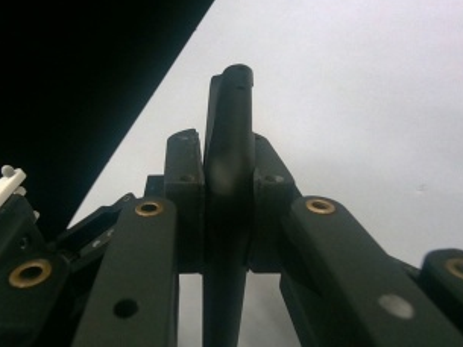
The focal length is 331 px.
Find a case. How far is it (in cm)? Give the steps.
Pixel: (228, 181)
Edge pixels: (205, 204), (252, 205)
Size in pixels = √((252 − 205)² + (205 − 204)²) = 47 px
Actual size ≈ 1.2 cm
Distance from the camera = focal length × actual size / size in pixels = 331 × 1.2 / 47 = 8.5 cm
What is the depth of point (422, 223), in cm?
19.4
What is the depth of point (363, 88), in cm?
26.5
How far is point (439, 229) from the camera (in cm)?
18.7
